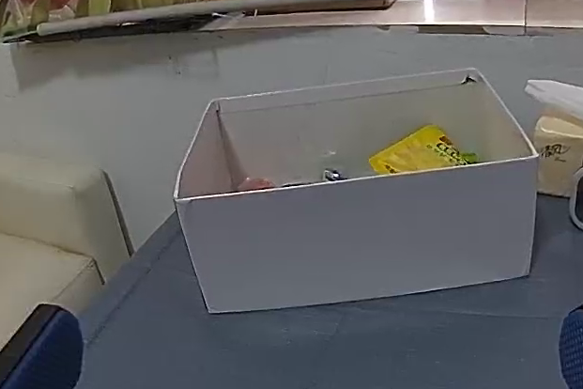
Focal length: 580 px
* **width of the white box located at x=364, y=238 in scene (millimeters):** 278
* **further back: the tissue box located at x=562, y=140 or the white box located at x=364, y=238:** tissue box
